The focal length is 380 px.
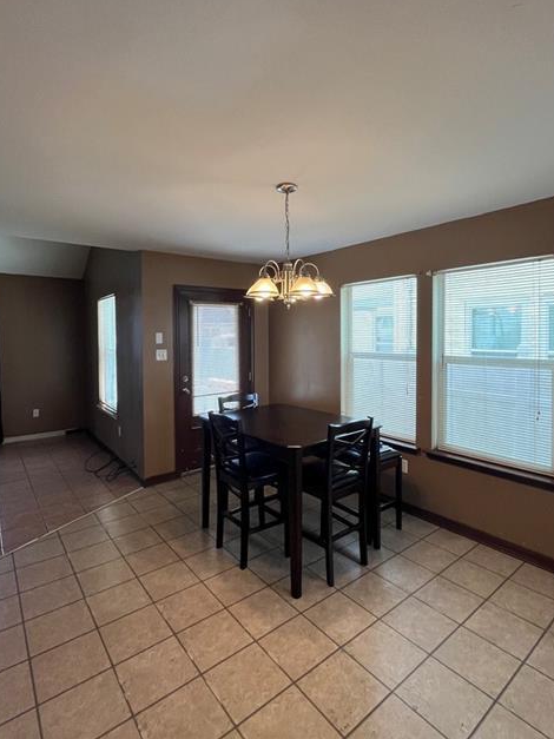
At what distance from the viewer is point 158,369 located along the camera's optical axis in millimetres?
4050

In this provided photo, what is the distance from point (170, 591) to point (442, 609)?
160cm

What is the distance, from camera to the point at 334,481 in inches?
101

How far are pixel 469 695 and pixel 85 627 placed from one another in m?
1.91

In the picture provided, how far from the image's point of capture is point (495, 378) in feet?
9.15

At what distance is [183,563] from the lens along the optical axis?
8.95 ft

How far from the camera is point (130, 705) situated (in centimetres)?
174

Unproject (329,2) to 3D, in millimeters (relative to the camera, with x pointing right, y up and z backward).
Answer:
(140, 977, -951)

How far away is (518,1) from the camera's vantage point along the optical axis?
94 cm

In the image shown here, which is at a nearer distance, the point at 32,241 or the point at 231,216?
the point at 231,216

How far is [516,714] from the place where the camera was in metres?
1.66

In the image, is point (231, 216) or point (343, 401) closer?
point (231, 216)

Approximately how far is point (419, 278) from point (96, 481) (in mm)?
3821

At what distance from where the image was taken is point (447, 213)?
2707 mm

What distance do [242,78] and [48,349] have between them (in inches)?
228

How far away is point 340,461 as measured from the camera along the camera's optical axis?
275 cm

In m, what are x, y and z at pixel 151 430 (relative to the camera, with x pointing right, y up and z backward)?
(-1.28, -0.61, -4.03)

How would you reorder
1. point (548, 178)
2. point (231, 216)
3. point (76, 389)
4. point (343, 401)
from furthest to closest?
point (76, 389) > point (343, 401) > point (231, 216) > point (548, 178)

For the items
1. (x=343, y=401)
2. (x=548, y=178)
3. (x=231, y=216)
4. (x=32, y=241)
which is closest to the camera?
(x=548, y=178)

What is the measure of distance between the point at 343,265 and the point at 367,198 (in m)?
1.40

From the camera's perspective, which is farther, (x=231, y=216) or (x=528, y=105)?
(x=231, y=216)

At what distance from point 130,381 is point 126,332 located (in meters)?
0.54

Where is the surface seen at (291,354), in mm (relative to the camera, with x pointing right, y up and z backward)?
(184, 202, -4599)
